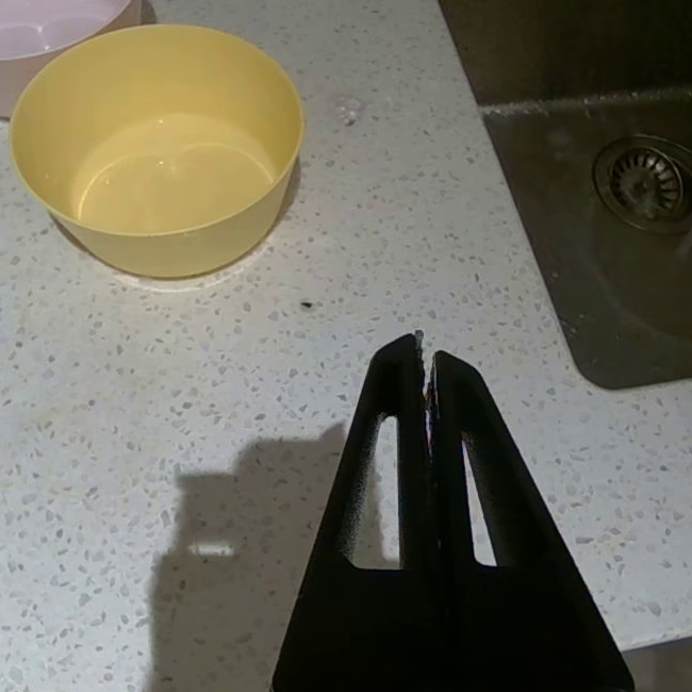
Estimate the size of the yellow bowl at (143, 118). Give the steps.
Physical size ≈ 12.1 cm
Endpoints: (73, 48), (263, 238)
Apparent size = √((263 − 73)² + (238 − 48)²) = 269 px
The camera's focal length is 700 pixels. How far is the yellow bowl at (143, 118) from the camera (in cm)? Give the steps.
Depth = focal length × physical size ÷ apparent size = 700 × 12.1 ÷ 269 = 31.5 cm
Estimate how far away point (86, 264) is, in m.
0.312
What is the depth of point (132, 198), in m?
0.326
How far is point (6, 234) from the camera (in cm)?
31.6
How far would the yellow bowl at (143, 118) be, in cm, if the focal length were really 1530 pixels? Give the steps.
Depth = focal length × physical size ÷ apparent size = 1530 × 12.1 ÷ 269 = 68.8 cm
